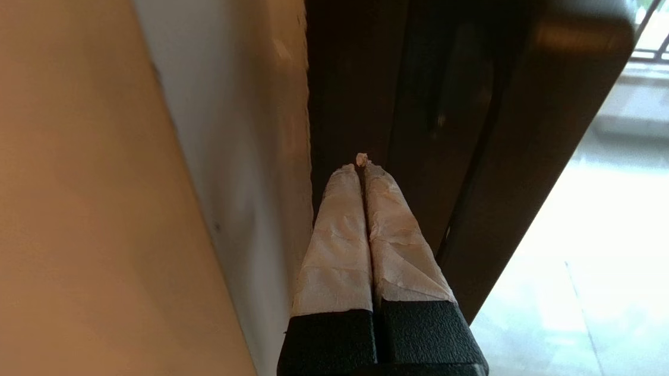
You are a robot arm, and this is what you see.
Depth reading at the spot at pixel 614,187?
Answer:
1.53 metres
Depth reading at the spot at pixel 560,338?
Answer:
1.11 metres
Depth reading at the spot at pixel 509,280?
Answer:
1.23 metres
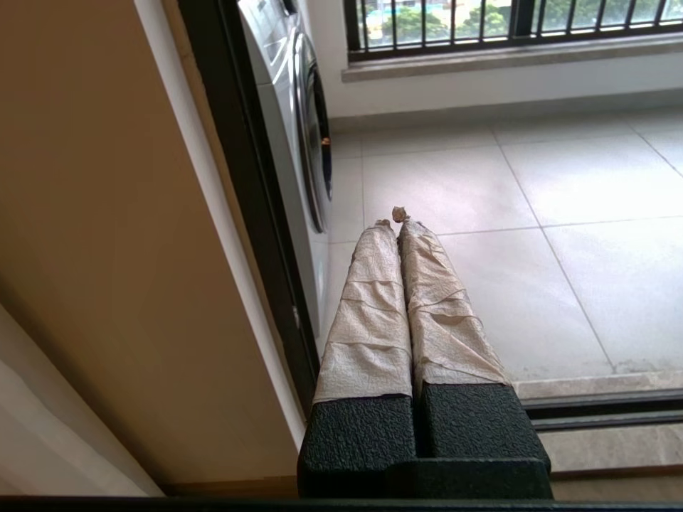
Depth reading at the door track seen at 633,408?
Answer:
1.01 metres
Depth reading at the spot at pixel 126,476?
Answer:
0.80 metres
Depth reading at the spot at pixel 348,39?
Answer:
2.04 metres
